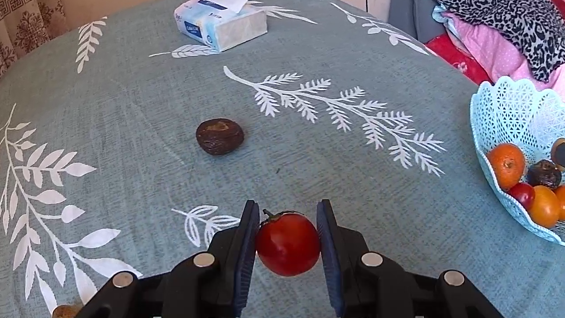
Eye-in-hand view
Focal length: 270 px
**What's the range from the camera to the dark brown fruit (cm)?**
The dark brown fruit sits about 22.4 centimetres away.

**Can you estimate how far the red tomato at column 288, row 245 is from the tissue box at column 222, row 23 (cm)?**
Looks like 31.3 centimetres.

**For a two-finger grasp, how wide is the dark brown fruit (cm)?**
The dark brown fruit: about 4.0 centimetres.

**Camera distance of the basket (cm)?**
Looks like 24.7 centimetres.

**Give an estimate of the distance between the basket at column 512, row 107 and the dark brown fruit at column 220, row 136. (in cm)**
Estimated: 33.3 centimetres.

